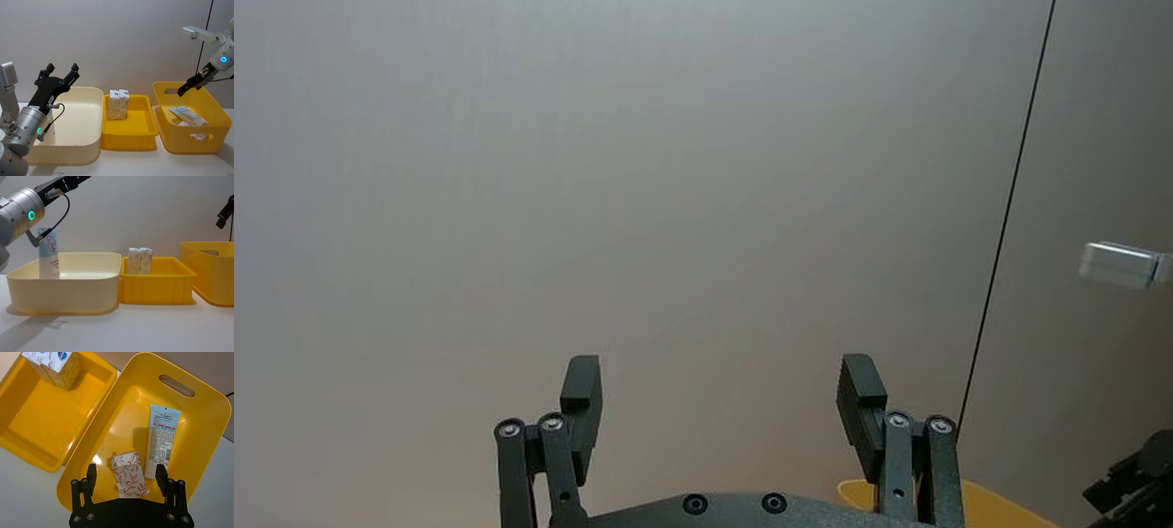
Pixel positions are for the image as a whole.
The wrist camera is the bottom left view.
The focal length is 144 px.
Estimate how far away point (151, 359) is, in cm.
25.6
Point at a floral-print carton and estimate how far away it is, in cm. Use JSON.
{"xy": [128, 475], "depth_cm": 31.9}
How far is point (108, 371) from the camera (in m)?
0.294
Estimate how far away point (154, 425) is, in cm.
34.9
